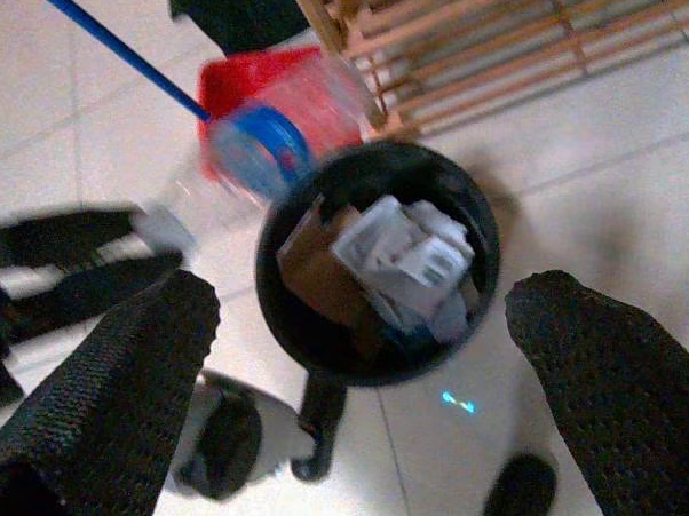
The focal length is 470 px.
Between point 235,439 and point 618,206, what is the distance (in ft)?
1.855

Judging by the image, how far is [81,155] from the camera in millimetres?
1009

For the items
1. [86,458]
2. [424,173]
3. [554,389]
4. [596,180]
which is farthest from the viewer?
[596,180]

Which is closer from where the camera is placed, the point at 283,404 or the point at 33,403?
the point at 33,403

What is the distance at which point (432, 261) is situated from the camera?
529mm

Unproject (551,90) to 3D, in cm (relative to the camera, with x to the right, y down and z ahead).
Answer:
(30.2, -24.4, 67.2)

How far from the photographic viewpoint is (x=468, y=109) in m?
0.710

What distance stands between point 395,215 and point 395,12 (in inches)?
8.50

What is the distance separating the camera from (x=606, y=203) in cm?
63.3

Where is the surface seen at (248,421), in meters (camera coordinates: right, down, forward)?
(-0.082, 0.141, 0.401)

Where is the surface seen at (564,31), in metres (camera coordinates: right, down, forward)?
(0.315, -0.324, 0.656)

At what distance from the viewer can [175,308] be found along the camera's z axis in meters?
0.086

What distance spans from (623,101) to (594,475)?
708mm

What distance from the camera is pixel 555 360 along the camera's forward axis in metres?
0.085

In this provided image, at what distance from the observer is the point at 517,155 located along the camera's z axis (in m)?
0.682

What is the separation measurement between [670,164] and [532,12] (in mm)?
284

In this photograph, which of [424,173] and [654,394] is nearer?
[654,394]

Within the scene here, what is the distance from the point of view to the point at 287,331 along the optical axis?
51.6 centimetres

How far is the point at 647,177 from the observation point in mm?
620

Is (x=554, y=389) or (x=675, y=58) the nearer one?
(x=554, y=389)

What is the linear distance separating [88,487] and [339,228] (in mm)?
528

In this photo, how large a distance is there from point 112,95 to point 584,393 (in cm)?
113.9

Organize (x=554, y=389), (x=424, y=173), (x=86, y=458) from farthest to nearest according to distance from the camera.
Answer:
(x=424, y=173) > (x=554, y=389) > (x=86, y=458)
